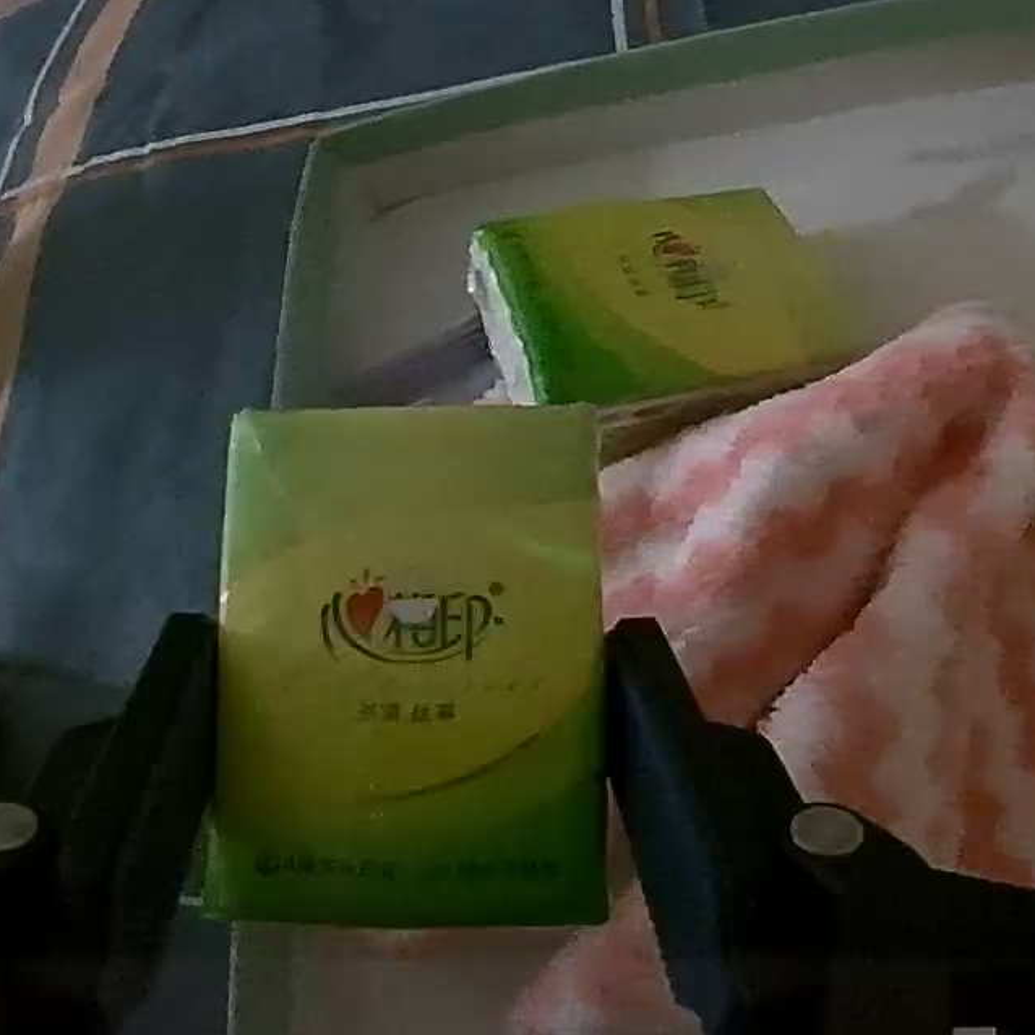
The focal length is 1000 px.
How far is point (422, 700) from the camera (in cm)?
10.5
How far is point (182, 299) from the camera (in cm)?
27.5
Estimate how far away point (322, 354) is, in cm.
22.2
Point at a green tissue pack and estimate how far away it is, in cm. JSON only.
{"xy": [409, 662], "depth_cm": 10.7}
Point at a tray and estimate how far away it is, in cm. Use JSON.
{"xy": [709, 86], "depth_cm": 22.1}
